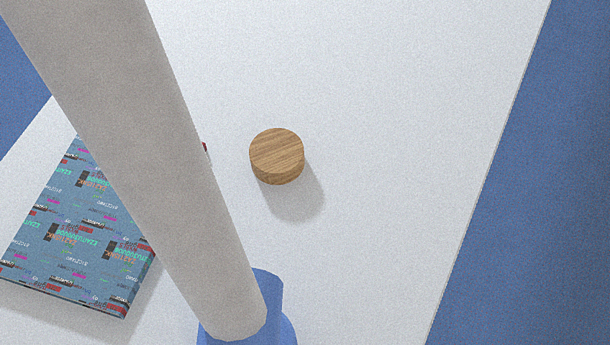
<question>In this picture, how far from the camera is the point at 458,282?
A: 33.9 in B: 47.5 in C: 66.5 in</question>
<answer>C</answer>
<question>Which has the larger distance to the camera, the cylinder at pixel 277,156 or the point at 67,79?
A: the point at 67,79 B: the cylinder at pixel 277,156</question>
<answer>B</answer>
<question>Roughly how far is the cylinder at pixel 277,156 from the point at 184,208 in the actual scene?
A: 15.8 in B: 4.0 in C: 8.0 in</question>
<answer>A</answer>
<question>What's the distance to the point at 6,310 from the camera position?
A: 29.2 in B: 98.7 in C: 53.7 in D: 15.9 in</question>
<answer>A</answer>
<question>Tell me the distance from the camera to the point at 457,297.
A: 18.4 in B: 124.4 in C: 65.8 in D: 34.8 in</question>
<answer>C</answer>
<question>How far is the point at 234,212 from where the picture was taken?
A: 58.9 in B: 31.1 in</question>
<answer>B</answer>
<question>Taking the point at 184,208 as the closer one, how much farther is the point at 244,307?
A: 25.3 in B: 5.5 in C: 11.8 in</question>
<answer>B</answer>
